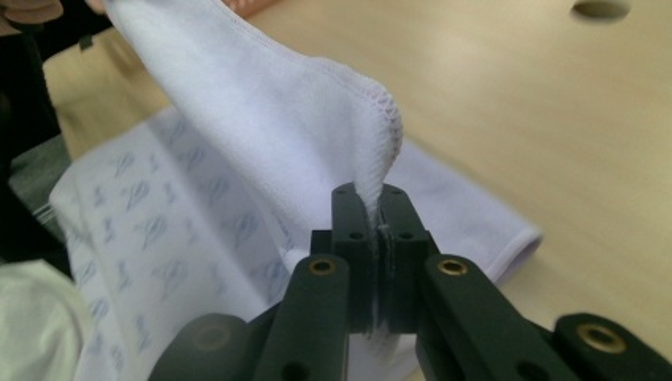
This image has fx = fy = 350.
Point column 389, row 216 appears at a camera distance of 89 mm.
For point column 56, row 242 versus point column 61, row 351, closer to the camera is point column 61, row 351.
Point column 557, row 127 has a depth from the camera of 271 mm.
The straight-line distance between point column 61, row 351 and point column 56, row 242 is 297 mm.
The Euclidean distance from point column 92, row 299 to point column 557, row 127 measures 389 mm.
